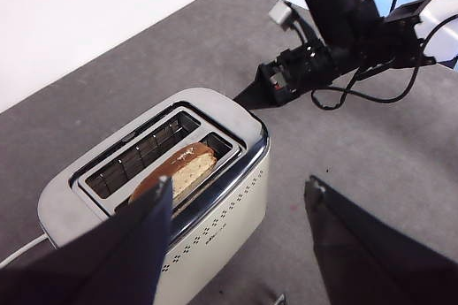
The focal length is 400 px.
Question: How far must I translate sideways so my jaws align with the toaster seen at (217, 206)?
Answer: Centering the tool tip on the toaster seen at (217, 206) calls for a sideways translation of 2.4 centimetres left.

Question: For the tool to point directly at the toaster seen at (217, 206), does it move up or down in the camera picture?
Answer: In the camera picture, the jaws need to travel toward the toaster seen at (217, 206) by going down.

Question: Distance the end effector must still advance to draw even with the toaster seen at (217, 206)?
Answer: The forward distance from the fingertips along the gripper's pointing direction to the toaster seen at (217, 206) is 24.3 centimetres.

